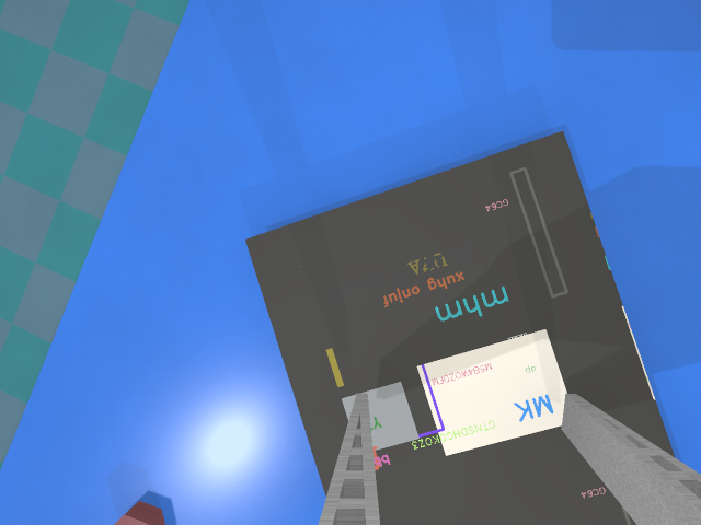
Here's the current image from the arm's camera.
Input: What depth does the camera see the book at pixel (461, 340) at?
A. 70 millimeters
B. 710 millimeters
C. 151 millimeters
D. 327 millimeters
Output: C.
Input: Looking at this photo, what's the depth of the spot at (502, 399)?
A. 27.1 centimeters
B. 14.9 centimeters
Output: B.
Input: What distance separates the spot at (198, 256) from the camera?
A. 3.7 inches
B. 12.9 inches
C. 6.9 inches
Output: C.
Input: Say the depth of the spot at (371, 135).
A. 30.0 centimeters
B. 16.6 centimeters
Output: B.
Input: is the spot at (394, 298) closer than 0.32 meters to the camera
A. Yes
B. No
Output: A.
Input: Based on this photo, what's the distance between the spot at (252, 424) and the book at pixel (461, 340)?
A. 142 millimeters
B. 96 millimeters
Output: B.
